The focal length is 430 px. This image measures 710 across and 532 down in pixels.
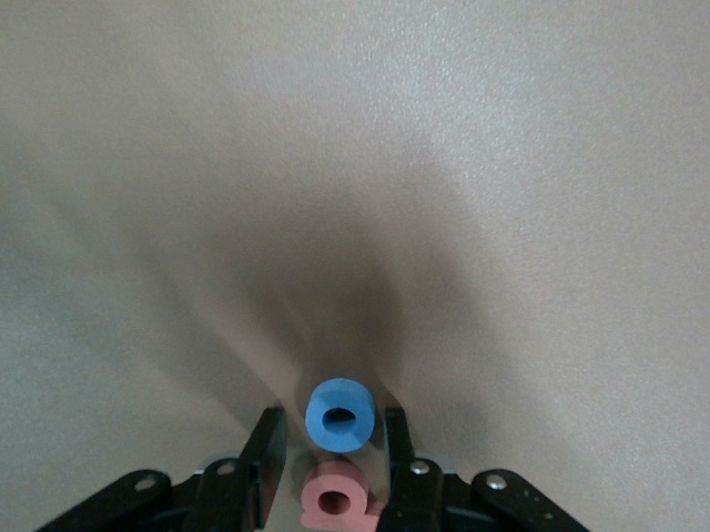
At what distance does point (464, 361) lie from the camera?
149mm

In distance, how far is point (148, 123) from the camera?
0.14 m

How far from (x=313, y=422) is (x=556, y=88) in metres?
0.13

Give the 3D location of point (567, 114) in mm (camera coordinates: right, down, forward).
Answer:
(63, -47, 129)

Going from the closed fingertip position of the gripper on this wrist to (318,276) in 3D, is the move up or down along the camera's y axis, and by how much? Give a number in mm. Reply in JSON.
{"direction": "up", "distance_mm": 60}

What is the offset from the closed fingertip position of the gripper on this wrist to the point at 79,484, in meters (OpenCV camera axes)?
(-0.101, 0.023, 0.005)

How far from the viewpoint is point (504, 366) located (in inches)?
5.86

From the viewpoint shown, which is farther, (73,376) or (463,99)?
(73,376)

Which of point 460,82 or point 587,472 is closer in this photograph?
point 460,82

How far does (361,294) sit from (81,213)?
0.10m

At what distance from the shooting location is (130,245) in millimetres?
144

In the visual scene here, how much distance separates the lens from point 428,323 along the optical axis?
0.15 m

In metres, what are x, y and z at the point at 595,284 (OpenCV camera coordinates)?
(0.078, 0.004, 0.140)

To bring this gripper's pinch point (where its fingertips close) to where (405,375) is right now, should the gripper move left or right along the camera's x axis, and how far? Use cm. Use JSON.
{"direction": "right", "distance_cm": 2.7}

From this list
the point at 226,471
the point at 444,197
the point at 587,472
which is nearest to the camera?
the point at 226,471

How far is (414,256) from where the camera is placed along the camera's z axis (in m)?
0.14

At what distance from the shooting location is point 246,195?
0.454ft

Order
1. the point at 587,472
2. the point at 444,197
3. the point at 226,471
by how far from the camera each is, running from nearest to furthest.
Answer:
1. the point at 226,471
2. the point at 444,197
3. the point at 587,472

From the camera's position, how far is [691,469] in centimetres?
15.5

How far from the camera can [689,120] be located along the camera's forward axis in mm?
127

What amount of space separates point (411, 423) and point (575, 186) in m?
0.10

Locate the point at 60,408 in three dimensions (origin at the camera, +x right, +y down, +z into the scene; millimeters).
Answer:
(-113, 52, 161)

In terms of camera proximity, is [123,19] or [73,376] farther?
[73,376]

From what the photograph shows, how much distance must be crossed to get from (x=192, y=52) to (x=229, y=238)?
0.06 meters

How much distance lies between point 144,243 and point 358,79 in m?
0.09

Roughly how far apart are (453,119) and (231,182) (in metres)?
0.07

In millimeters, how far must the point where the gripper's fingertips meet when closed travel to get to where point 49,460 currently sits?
111
